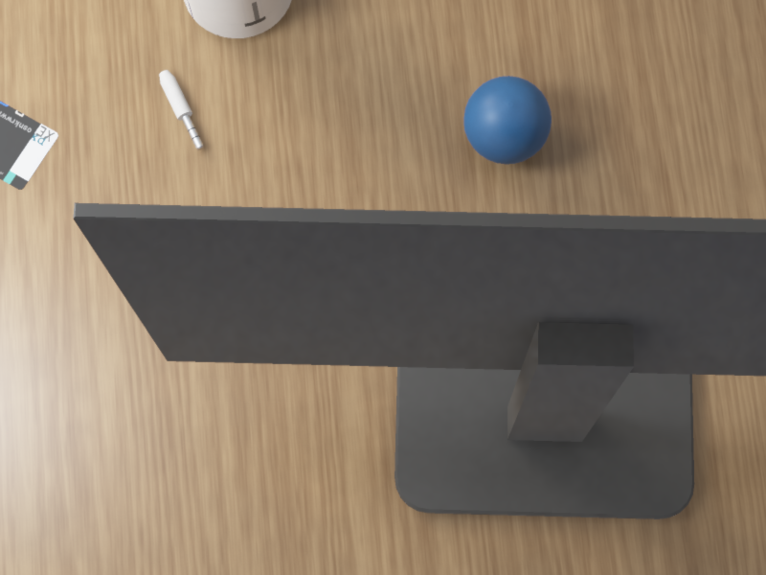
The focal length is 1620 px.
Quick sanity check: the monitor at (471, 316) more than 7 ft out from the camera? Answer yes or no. No.
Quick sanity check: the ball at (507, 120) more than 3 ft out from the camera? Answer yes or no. Yes.
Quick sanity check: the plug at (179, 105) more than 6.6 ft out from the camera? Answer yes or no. No.
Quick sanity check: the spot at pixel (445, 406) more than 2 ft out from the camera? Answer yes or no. Yes.
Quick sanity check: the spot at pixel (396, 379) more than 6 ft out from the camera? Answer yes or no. No.
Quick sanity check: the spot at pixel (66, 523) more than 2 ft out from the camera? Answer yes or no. Yes.
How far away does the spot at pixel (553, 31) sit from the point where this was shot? 4.2 ft.
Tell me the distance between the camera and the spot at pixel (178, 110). 4.1 ft.
